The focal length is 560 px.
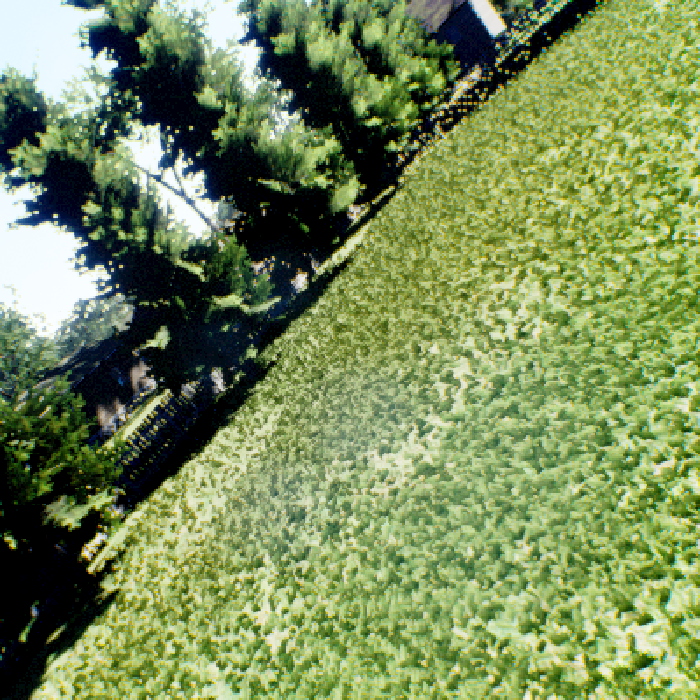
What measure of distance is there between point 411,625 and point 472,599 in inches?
19.9

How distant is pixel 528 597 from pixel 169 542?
24.7ft

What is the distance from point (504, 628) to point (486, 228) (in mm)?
8680

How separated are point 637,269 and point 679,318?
4.16ft

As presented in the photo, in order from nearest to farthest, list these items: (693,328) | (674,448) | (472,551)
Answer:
(674,448)
(472,551)
(693,328)

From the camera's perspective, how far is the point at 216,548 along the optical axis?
297 inches

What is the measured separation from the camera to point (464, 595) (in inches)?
155

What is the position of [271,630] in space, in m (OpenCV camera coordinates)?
(-0.78, 2.72, 5.22)

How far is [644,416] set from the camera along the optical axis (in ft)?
14.1

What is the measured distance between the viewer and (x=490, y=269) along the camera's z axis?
9365mm

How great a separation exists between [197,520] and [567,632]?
24.7 ft

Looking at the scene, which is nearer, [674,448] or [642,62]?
[674,448]

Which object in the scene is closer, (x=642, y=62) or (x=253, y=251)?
(x=642, y=62)

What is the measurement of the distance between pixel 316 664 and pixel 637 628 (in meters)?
2.45

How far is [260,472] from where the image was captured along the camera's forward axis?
917cm

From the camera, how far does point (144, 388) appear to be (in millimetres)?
41573

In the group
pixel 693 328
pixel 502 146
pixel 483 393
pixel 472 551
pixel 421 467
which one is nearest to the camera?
pixel 472 551

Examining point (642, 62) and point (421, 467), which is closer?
point (421, 467)

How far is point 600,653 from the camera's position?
3113mm

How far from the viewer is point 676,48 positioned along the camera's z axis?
12.0 m

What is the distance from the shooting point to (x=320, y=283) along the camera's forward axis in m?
22.1

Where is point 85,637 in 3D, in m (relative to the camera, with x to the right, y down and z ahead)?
(-4.43, 4.81, 8.63)

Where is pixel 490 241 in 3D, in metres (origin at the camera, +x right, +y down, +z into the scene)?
(2.39, -1.88, 10.42)
